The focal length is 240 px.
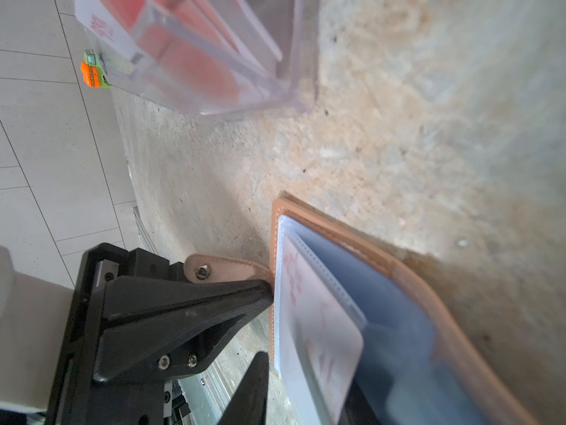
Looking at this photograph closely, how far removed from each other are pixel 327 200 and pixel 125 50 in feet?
0.34

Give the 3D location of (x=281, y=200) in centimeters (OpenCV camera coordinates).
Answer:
(-0.1, -0.4, 10.7)

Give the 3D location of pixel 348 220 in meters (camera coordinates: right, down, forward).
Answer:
(0.022, 0.003, 0.079)

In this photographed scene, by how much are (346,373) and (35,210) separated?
0.71 m

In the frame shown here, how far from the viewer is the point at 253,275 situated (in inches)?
5.52

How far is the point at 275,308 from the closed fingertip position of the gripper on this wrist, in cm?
3.8

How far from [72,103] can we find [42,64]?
65 mm

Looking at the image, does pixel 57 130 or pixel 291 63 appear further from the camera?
pixel 57 130

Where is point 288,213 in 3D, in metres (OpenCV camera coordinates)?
(0.003, 0.001, 0.104)

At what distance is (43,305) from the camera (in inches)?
4.41

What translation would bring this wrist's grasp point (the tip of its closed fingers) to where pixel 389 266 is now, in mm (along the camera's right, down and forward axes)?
(27, -40, -23)

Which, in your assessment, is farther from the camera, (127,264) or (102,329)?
(127,264)

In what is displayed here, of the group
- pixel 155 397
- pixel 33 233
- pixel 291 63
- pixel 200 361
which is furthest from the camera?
pixel 33 233

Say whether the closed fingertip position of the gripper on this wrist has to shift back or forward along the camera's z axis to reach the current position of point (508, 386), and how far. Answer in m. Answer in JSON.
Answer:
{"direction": "back", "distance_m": 0.041}

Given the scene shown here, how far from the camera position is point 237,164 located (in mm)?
135

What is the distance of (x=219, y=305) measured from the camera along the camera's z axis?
0.12 m

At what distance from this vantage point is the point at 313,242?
9.3 centimetres

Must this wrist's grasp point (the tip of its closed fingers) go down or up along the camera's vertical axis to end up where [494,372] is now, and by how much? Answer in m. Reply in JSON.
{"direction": "up", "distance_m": 0.020}

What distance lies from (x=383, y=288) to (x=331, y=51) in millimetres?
67

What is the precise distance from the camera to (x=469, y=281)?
0.176 feet

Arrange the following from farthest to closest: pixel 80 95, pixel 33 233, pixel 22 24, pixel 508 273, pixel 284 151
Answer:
pixel 33 233 → pixel 80 95 → pixel 22 24 → pixel 284 151 → pixel 508 273

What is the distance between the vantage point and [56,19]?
0.46 metres

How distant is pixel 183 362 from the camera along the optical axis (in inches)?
5.59

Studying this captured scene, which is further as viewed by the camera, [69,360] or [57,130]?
[57,130]

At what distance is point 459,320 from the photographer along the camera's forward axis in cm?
5.7

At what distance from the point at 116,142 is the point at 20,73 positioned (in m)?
0.16

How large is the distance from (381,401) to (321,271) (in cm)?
4.2
